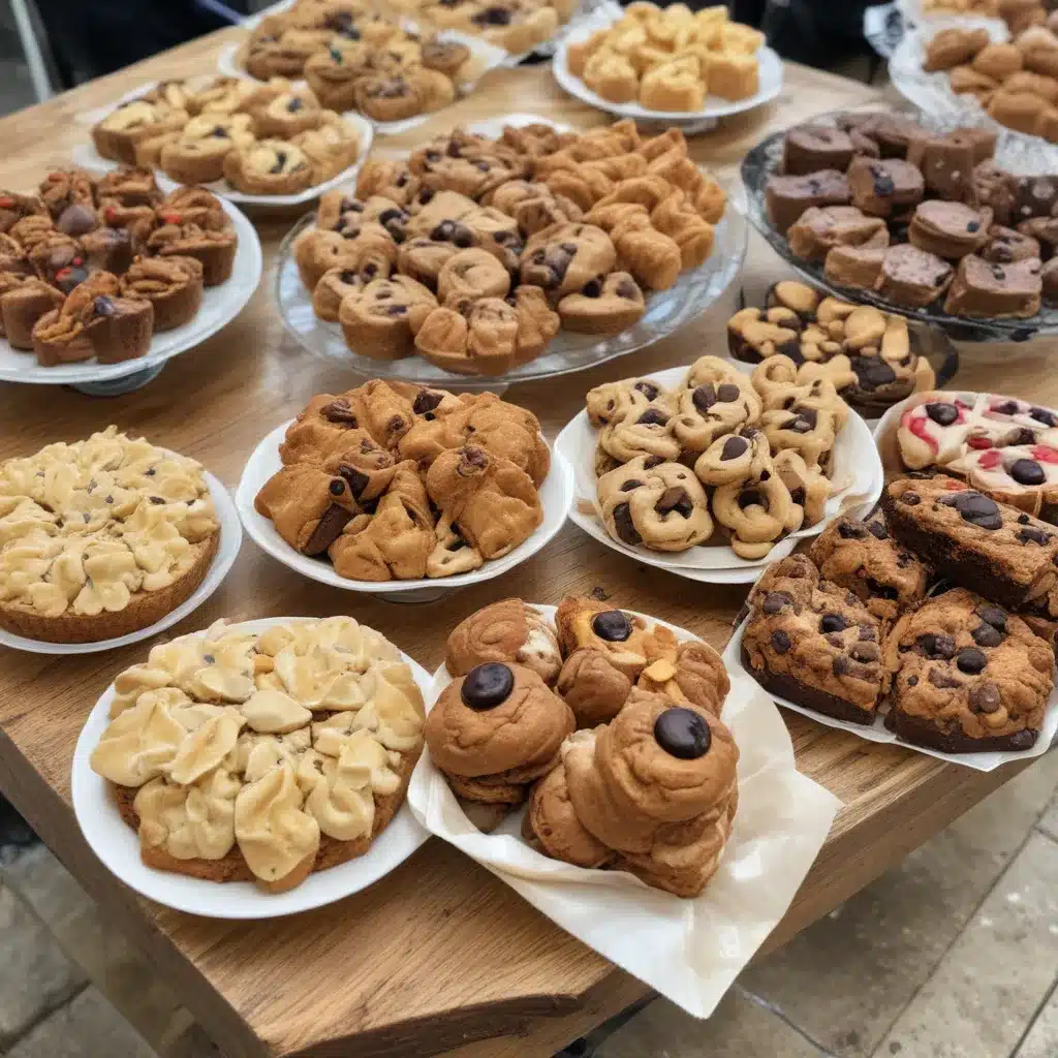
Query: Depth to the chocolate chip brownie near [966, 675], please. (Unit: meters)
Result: ~0.864 m.
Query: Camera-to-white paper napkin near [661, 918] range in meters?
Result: ~0.770 m.
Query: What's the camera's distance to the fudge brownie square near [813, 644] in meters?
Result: ~0.872 m.
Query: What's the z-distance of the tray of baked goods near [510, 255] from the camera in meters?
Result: ~1.125 m.
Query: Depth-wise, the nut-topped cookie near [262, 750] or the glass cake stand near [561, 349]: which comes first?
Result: The nut-topped cookie.
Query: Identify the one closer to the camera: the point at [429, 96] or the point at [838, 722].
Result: The point at [838, 722].
